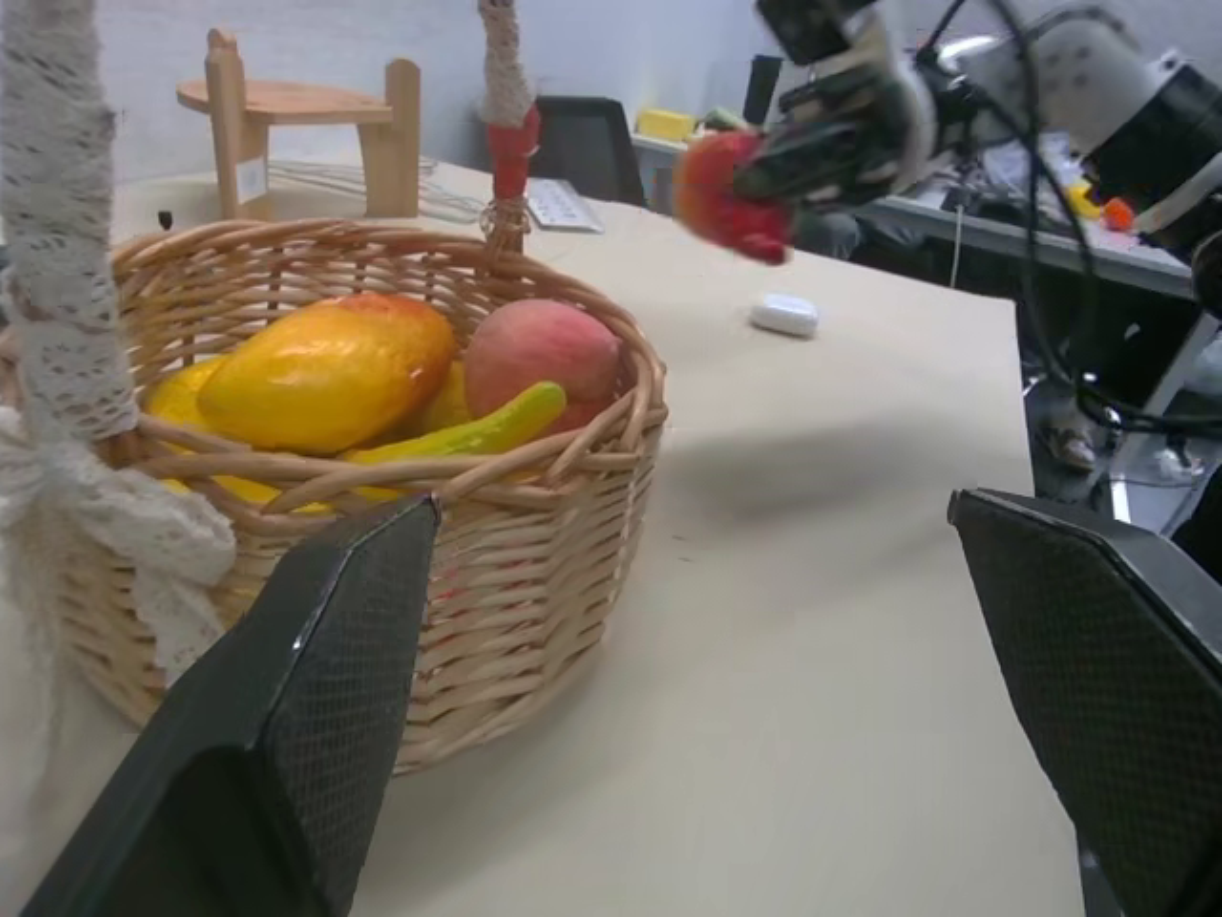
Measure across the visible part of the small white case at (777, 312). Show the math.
Actual size ≈ 5.2 cm
Edges: (753, 307), (818, 323)
Size in pixels = √((818 − 753)² + (323 − 307)²) = 67 px
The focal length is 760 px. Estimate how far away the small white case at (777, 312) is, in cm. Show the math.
Distance from the camera = focal length × actual size / size in pixels = 760 × 5.2 / 67 = 59.0 cm
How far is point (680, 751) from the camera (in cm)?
24.7
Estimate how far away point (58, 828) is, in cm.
19.5
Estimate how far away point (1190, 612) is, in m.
0.064
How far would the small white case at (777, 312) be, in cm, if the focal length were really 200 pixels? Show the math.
Distance from the camera = focal length × actual size / size in pixels = 200 × 5.2 / 67 = 15.5 cm
